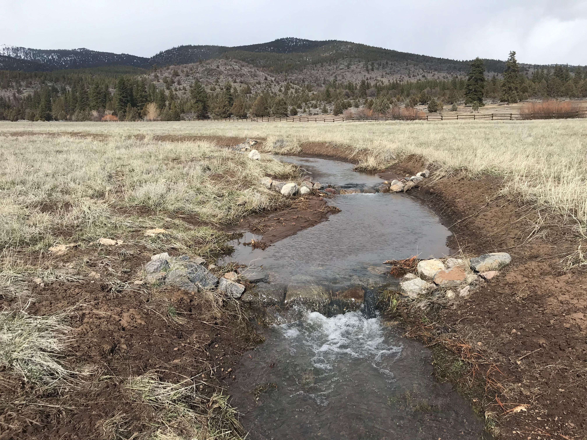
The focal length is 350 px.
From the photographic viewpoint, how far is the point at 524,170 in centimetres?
1057

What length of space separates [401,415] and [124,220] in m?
7.39

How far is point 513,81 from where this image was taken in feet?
228

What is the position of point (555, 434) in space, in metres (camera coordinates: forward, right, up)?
(3.50, 2.61, -2.13)

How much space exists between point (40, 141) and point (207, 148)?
14146 mm

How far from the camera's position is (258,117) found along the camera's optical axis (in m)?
74.2

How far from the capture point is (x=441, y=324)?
18.4ft

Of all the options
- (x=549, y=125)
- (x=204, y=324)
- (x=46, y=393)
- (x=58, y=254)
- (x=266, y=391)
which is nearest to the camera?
(x=46, y=393)

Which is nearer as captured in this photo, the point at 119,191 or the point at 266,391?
the point at 266,391

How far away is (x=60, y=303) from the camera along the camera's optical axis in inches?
194

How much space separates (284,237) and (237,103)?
235 ft

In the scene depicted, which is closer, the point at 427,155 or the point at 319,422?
the point at 319,422

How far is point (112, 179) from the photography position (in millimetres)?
12750

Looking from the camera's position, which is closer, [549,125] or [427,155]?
[427,155]

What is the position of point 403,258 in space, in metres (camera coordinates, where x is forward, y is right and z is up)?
(8.01, 2.51, -0.87)

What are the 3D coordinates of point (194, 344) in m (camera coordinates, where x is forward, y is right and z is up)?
(4.92, -1.38, -1.75)

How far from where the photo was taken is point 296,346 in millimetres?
5332

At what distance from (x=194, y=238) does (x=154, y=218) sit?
1.35 metres

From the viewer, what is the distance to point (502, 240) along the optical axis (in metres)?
7.71

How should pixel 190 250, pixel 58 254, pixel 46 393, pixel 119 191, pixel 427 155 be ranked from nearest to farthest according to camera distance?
pixel 46 393 < pixel 58 254 < pixel 190 250 < pixel 119 191 < pixel 427 155

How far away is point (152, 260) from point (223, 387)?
3072mm

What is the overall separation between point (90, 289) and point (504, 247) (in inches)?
308

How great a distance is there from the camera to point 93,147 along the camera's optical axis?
851 inches
